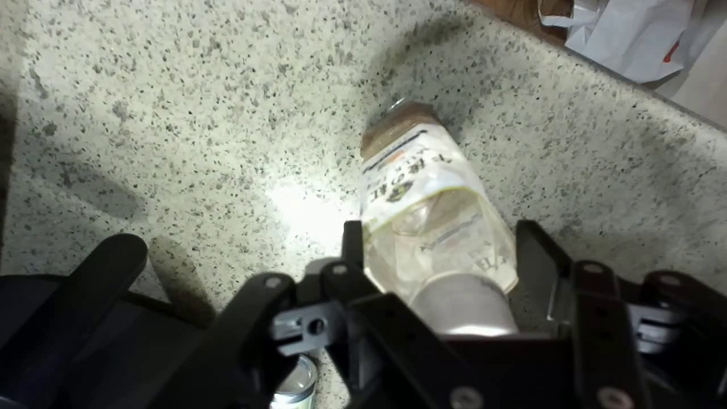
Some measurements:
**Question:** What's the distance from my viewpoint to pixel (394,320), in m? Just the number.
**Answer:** 0.093

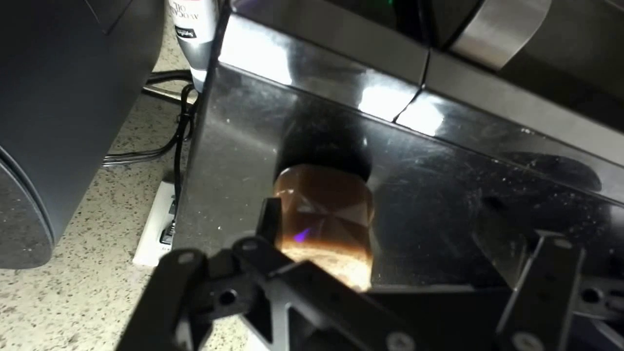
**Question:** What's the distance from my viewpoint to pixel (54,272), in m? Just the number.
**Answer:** 0.392

